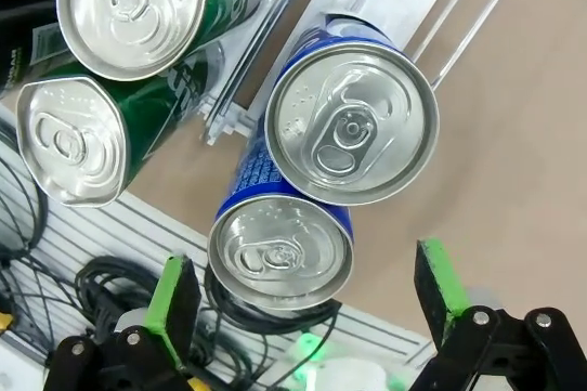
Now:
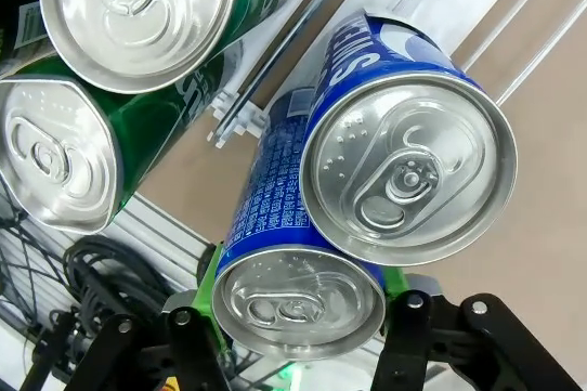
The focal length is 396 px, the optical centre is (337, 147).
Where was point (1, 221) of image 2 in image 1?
[11, 252]
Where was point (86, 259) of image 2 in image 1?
[97, 280]
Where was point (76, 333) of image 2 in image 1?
hidden
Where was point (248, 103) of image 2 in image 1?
[233, 104]
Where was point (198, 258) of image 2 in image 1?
[204, 268]
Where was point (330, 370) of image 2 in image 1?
[343, 367]
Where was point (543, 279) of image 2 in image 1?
[531, 247]
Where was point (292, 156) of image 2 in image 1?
hidden
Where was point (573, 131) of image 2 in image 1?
[536, 100]
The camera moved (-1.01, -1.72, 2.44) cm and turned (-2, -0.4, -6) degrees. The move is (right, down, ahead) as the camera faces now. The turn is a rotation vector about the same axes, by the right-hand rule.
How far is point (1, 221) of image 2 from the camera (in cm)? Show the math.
Match in image 1: (11, 252)
Lens distortion: too large to triangulate
Depth ≈ 43.9 cm
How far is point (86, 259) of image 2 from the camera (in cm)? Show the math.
Match in image 1: (97, 280)
Lens distortion: too large to triangulate
Depth ≈ 46.4 cm
